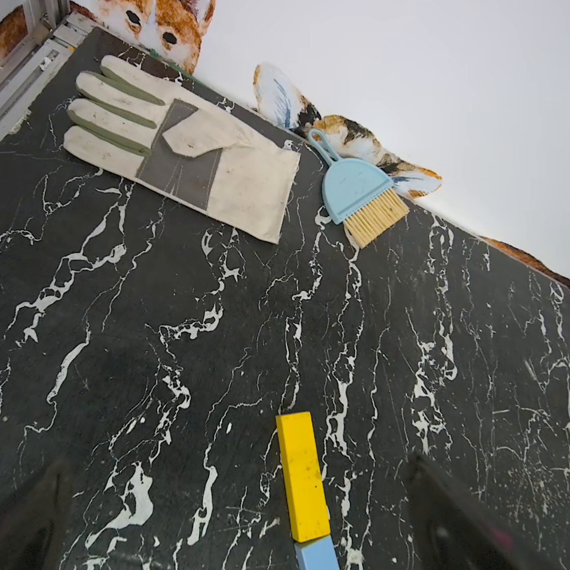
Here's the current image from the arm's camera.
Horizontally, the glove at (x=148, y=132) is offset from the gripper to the left.
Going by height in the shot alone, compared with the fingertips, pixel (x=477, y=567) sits lower.
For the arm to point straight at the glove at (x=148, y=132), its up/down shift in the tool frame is 2 inches up.
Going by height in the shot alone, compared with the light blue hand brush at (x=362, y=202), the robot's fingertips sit lower.
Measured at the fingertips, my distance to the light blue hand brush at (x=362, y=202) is 16 inches.
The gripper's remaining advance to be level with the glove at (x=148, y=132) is 13 inches.
